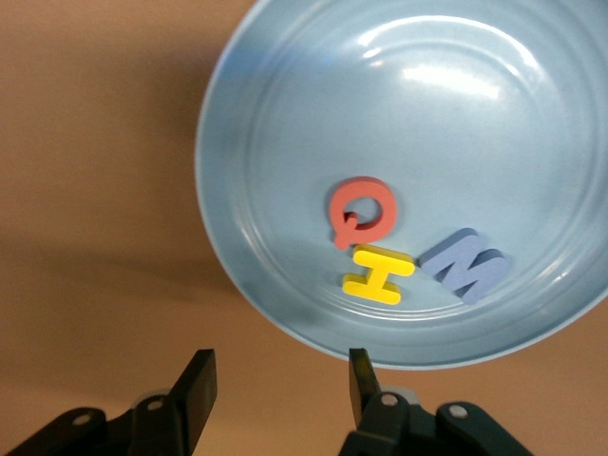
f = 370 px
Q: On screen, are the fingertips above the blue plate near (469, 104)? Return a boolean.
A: false
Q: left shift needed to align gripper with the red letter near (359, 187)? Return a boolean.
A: false
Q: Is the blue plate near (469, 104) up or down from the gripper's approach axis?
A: up
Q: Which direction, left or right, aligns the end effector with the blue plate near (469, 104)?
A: right
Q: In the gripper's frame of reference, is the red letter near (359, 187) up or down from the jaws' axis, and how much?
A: 78 mm up
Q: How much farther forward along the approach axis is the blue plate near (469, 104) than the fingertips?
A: 7 mm
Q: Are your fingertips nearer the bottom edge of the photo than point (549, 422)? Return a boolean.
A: false
